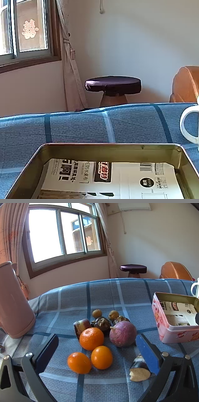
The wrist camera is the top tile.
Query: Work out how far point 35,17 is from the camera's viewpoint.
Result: 6.6 feet
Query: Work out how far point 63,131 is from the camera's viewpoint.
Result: 1.0 feet
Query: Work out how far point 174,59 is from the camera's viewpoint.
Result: 7.4 feet
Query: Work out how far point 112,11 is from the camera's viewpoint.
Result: 7.6 feet
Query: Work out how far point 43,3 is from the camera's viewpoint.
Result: 6.7 feet
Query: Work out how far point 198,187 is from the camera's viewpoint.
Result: 0.6 feet
